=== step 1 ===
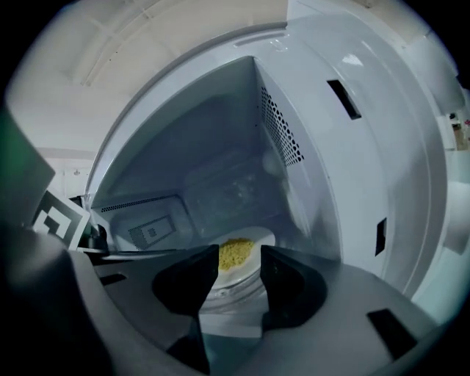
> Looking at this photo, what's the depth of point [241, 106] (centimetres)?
around 8.2 centimetres
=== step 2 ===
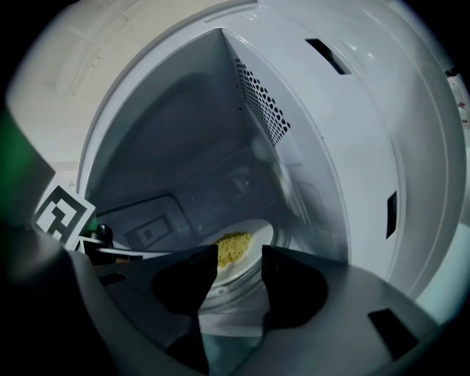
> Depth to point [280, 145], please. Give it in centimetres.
around 6.9 centimetres
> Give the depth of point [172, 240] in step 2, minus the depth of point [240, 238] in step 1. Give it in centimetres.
8.2 centimetres
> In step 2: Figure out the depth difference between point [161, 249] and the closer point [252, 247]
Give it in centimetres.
around 9.8 centimetres
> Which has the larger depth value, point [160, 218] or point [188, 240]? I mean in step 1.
point [188, 240]
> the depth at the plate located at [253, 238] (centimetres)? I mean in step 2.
around 14.9 centimetres
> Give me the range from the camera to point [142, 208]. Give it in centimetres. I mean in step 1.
around 21.4 centimetres
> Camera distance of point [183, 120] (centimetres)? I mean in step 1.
around 7.4 centimetres
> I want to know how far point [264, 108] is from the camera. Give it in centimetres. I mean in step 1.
around 7.6 centimetres
